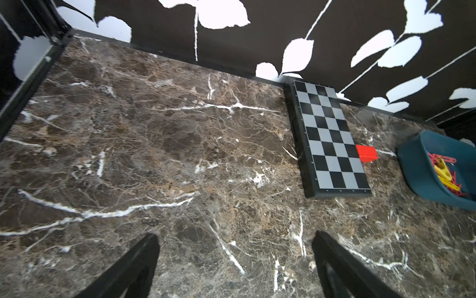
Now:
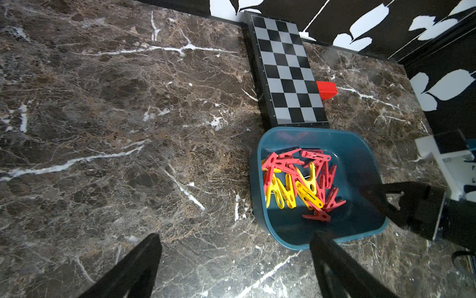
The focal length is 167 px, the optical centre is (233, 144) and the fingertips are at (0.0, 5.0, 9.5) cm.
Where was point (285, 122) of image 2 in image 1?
[326, 187]
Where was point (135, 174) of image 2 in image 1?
[183, 227]
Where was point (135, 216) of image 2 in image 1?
[180, 272]
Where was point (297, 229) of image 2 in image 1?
out of view
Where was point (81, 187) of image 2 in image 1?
[137, 234]
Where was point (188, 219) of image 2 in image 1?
[228, 283]
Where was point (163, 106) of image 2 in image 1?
[212, 159]
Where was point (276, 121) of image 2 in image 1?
[317, 185]
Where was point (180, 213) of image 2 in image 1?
[221, 274]
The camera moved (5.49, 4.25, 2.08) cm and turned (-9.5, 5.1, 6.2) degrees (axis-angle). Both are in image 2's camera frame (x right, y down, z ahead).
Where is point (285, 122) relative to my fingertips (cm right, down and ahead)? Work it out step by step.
Same point in image 1: (326, 187)
Lens distortion: small, but non-square pixels can throw off triangulation
Depth by eye: about 32.3 cm
Right of the camera: about 9.9 cm
Down from the camera: about -4.0 cm
From the fingertips = (right, down, depth) - fingertips = (9.9, -4.0, 32.3) - (0.0, 5.0, 9.5) = (9.9, -9.0, 22.8) cm
Between the fingers? no
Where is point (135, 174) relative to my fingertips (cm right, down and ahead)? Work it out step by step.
Same point in image 1: (183, 227)
Lens distortion: small
Without the rotation = (183, 227) rotated by (9.5, -5.1, -6.2) degrees = (178, 202)
Disparity in x = 178 - 135 = 43 px
Pixels from centre = 178 - 233 = -55 px
Depth = (focal length * move right - pixels from centre * move ahead) / disparity = (167 * 5.49 - (-55) * 2.08) / 43 = (916.83 - (-114.4)) / 43 = 1031.23 / 43 = 24.0 cm
Right of the camera: about -14.1 cm
Down from the camera: about 4.1 cm
From the fingertips = (right, down, depth) - fingertips = (-14.1, 4.1, 24.0) - (0.0, 5.0, 9.5) = (-14.1, -0.9, 14.5) cm
Between the fingers? no
